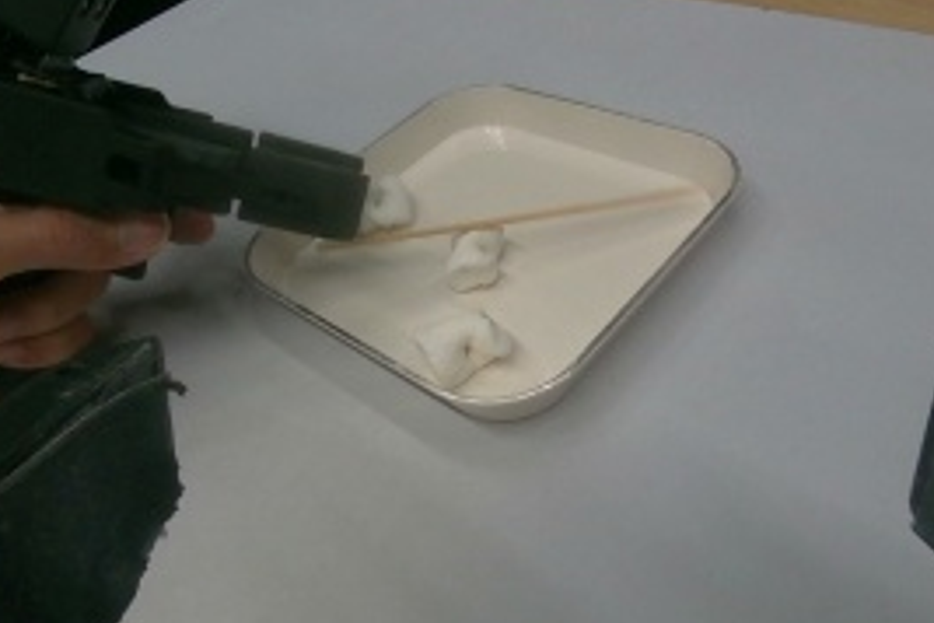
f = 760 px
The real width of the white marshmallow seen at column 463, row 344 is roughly 2.6 cm.
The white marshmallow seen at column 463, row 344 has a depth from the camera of 24.6 cm.
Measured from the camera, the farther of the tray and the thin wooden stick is the tray.
